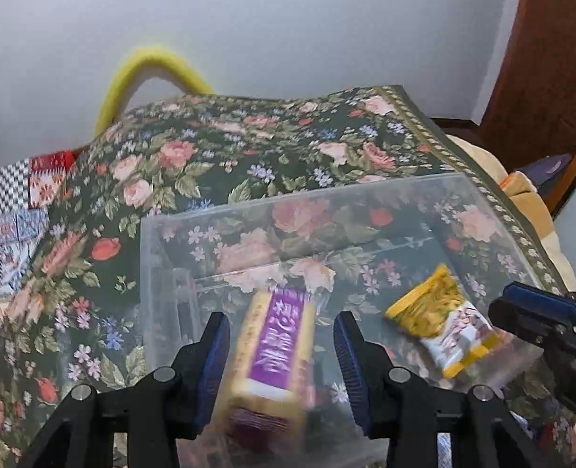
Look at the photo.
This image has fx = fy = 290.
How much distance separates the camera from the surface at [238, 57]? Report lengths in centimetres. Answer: 105.9 centimetres, roughly.
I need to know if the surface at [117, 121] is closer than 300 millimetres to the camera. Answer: no
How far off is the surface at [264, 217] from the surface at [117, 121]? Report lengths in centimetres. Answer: About 41.8 centimetres, straight-line.
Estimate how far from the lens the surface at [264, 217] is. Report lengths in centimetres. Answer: Close to 18.6 centimetres.
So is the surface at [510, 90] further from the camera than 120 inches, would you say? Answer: no
